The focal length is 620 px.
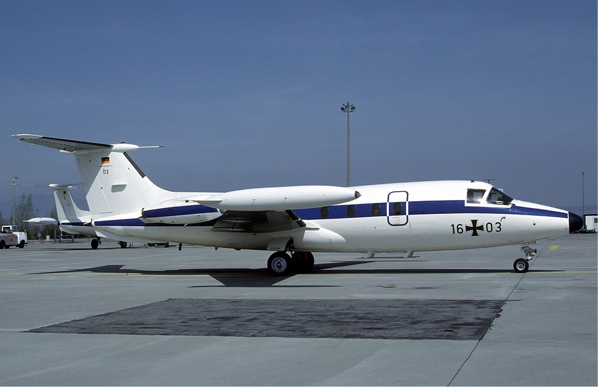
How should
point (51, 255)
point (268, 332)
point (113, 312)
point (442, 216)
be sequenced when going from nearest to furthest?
1. point (268, 332)
2. point (113, 312)
3. point (442, 216)
4. point (51, 255)

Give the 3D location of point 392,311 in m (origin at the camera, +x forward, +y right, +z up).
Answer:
(11.39, 1.71, -2.17)

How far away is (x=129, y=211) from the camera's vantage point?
22.2 m

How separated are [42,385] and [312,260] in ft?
52.0

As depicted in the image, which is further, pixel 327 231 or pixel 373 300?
pixel 327 231

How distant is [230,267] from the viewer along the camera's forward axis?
80.9ft

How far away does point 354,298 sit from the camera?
13617 mm

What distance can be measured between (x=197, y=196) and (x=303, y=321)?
37.1 ft

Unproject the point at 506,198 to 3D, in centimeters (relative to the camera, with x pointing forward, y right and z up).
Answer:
(1900, 634, -15)

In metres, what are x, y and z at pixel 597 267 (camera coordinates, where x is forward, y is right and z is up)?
(20.05, 9.61, -2.38)

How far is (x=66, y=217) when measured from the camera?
1895 inches

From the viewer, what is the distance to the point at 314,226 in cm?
2027

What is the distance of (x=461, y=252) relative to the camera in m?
33.4

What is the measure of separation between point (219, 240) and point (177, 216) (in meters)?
1.70

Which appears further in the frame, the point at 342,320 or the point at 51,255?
the point at 51,255

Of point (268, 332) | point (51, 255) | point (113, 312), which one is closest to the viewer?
point (268, 332)

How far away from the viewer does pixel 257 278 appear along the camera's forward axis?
19.4 meters

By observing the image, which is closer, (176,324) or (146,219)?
(176,324)

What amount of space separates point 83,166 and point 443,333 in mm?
16932

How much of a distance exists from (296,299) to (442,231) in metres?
7.04

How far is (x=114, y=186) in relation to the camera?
2219 centimetres

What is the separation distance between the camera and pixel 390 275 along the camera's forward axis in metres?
19.2

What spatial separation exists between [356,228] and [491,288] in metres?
5.84
